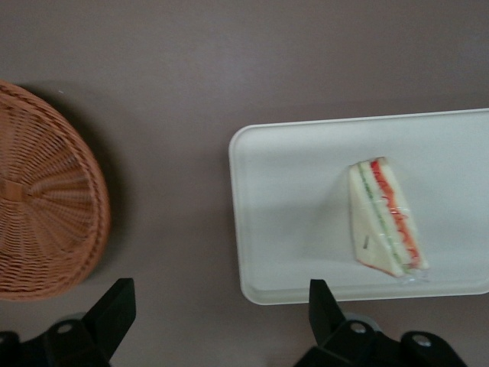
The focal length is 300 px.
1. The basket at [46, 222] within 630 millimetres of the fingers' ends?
yes
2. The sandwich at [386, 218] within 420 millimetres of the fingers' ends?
yes
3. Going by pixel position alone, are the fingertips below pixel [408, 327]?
no
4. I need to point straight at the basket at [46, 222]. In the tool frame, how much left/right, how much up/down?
left 268 millimetres, then down 38 millimetres
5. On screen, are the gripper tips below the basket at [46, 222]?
yes
